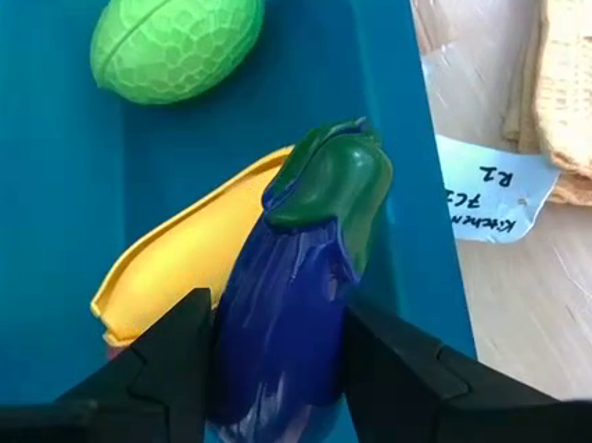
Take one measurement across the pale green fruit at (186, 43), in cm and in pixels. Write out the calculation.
Actual span ≈ 5.8 cm
Edges: (92, 43), (254, 43)
Apparent span = 254 - 92 = 162 px
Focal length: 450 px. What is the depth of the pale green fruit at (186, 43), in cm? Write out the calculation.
Depth = focal length · actual span / apparent span = 450 · 5.8 / 162 = 16.1 cm
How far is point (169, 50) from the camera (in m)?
0.150
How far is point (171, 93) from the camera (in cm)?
16.4
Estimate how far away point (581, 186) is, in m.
0.137
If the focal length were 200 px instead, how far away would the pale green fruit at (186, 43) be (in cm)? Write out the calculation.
Depth = focal length · actual span / apparent span = 200 · 5.8 / 162 = 7.2 cm
